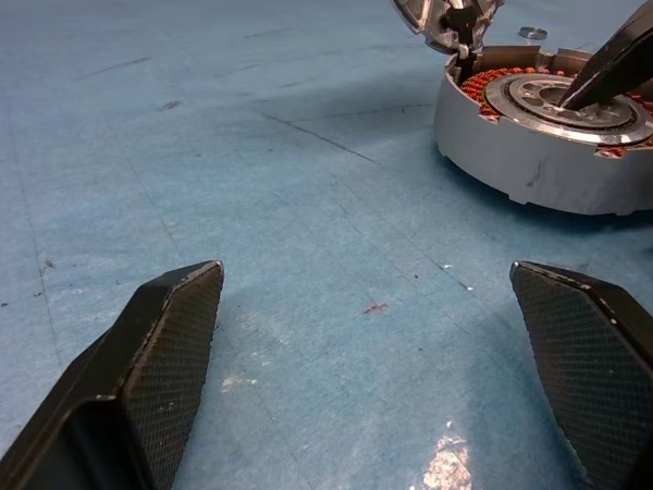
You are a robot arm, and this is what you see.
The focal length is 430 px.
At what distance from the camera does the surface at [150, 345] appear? Close to 6.6 centimetres.
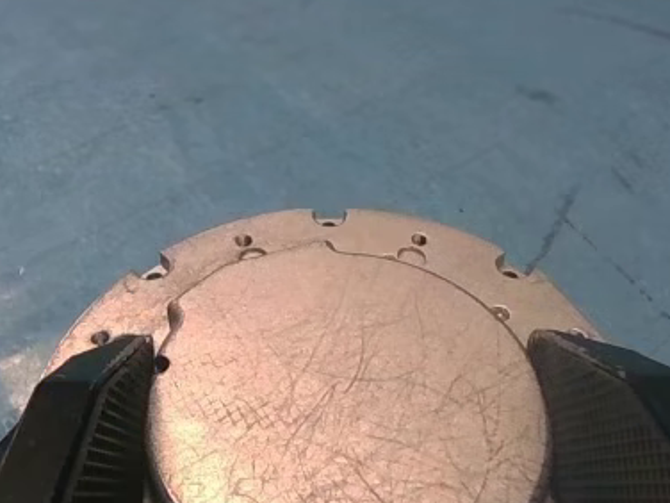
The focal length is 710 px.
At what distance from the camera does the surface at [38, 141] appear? Close to 20.5 centimetres.
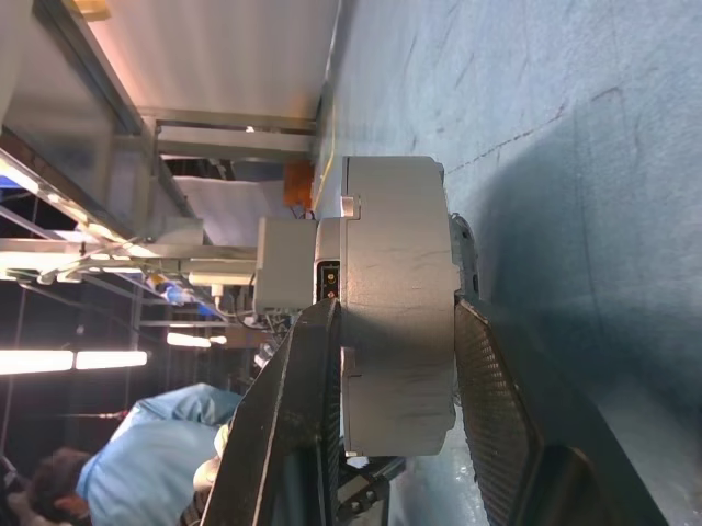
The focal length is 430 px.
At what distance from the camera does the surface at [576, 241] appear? Close to 11.9 centimetres.
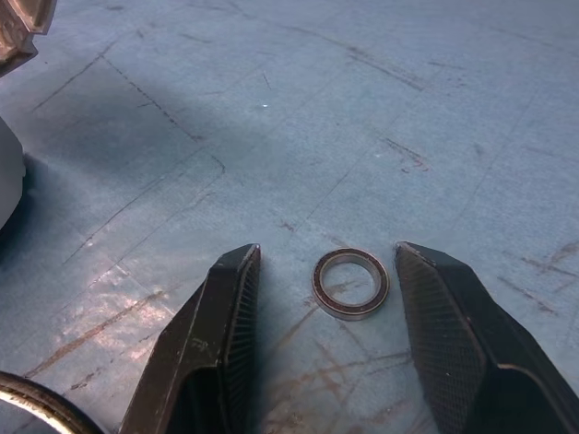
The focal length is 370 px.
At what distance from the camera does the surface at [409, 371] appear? Close to 8.9 centimetres.
